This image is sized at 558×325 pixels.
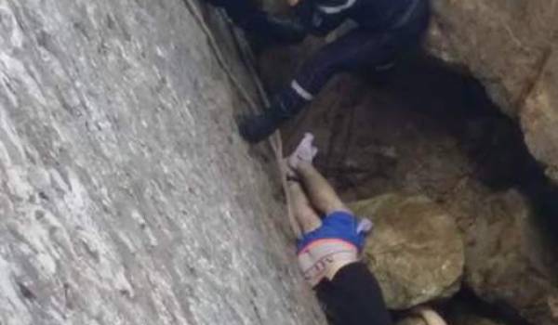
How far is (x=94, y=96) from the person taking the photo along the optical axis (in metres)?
5.70

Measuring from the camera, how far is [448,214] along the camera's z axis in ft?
28.0

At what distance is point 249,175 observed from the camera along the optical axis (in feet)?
23.9

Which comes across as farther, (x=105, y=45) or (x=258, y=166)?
(x=258, y=166)

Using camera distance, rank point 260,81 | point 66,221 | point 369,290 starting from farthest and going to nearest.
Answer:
point 260,81
point 369,290
point 66,221

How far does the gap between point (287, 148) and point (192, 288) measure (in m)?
3.48

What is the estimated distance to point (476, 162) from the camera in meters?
8.86

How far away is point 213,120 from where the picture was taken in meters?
7.14

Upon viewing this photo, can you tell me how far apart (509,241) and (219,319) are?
3.29 meters

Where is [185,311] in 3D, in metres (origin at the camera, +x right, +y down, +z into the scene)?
(-0.41, 0.65, 5.27)

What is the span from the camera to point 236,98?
7.77m

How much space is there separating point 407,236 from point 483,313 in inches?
34.3

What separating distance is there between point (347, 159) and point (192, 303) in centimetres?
386

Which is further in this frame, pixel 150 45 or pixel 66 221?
pixel 150 45

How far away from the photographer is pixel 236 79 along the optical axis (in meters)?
7.92

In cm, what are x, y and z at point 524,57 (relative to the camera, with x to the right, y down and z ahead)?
(156, -67, 763)

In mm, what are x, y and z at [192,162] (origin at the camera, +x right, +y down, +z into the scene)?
(-464, 2, 6426)

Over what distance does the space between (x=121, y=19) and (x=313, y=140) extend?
2.76 metres

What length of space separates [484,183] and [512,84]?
4.12ft

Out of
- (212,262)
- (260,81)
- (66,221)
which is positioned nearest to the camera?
(66,221)

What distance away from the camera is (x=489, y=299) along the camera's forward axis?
8.31m

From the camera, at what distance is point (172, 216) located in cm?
577
